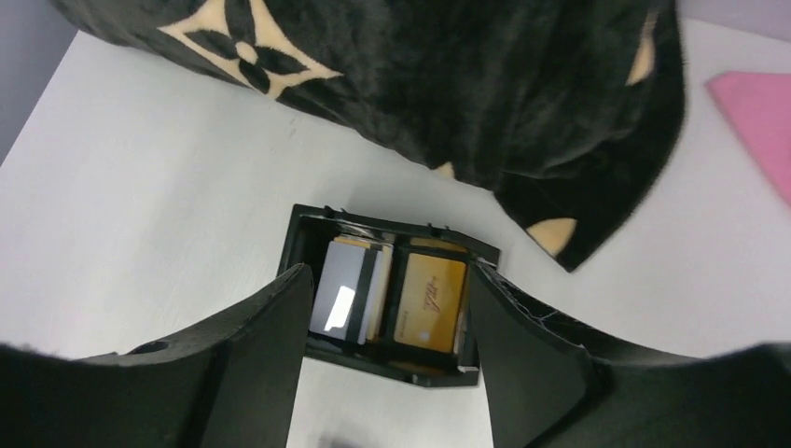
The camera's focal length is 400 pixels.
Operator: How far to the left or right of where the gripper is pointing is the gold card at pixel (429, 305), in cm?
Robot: 3.6 centimetres right
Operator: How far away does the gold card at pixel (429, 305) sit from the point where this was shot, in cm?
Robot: approximately 38.4 centimetres
